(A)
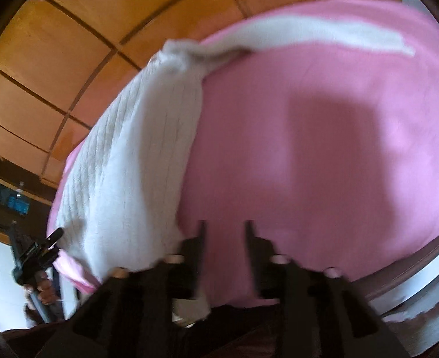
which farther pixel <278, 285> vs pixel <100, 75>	Pixel <100, 75>
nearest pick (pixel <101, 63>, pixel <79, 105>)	Pixel <101, 63>
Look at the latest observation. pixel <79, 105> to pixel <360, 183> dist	92.9 cm
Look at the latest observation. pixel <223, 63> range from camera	27.8 cm
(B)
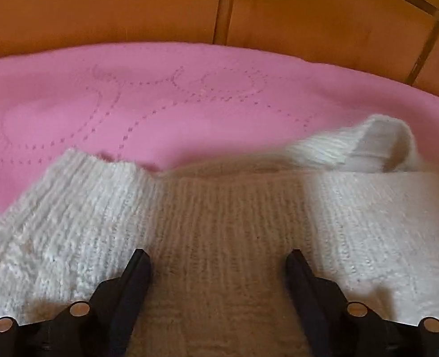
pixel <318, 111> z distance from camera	28.3 cm
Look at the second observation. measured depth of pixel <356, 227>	13.0 cm
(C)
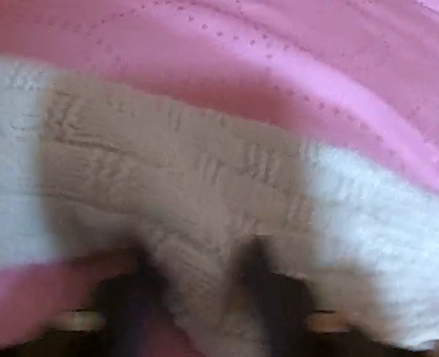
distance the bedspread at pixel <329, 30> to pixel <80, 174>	21.9 cm
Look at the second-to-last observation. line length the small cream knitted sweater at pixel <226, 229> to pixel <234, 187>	2.8 cm
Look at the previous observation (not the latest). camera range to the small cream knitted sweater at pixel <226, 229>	12.9 cm
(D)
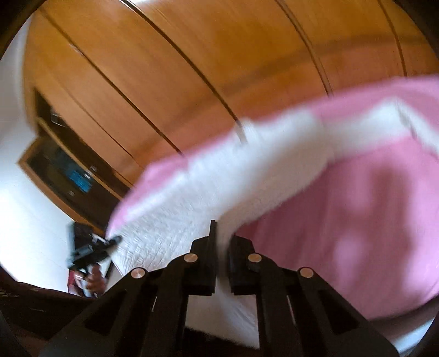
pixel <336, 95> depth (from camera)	41.1 cm
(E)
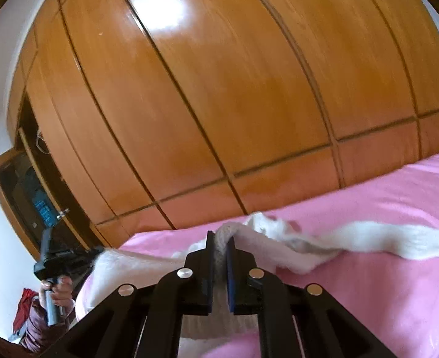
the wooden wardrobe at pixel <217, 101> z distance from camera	54.8 cm
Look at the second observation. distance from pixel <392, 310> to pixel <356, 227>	4.9 cm
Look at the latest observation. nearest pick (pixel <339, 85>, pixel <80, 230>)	Pixel <339, 85>
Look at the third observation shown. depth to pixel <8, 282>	12.3 cm
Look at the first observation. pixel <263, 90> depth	22.8 cm
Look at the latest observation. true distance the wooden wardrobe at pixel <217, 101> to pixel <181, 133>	17.9 cm
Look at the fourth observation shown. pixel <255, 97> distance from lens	57.2 cm
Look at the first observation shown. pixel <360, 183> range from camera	13.7 cm
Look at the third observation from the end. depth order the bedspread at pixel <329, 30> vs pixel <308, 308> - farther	The bedspread at pixel <329, 30>
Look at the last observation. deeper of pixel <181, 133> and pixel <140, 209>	Pixel <140, 209>
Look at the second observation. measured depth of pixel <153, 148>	20.8 cm
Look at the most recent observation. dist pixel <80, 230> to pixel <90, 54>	162.5 cm
